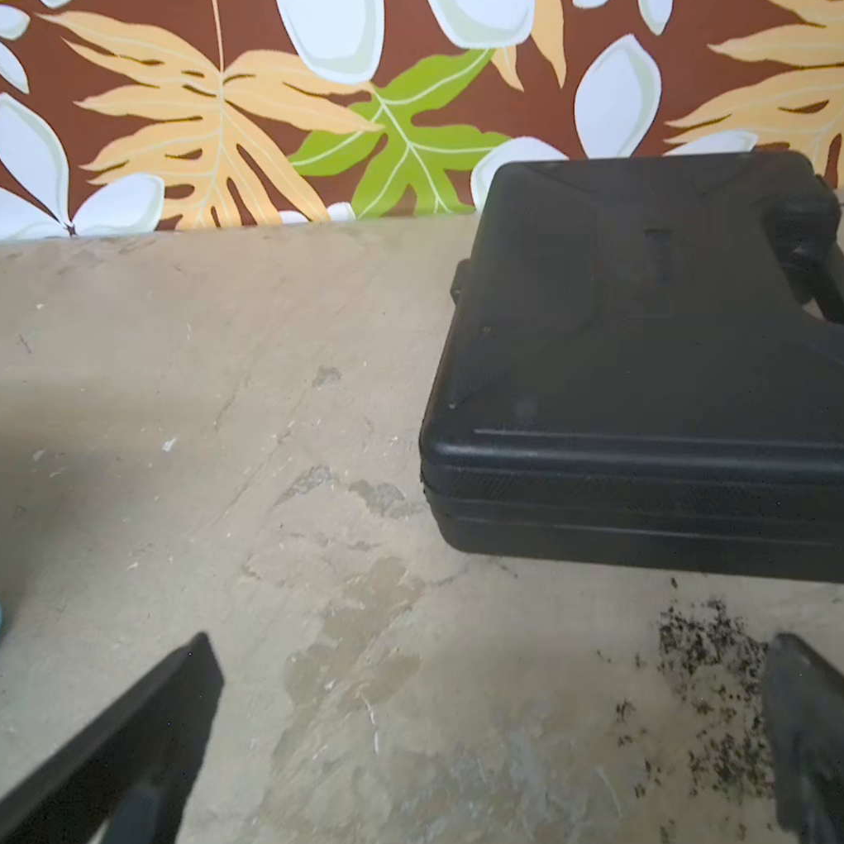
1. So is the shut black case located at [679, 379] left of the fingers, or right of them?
Right.
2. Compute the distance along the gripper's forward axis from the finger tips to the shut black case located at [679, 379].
11.2 centimetres.
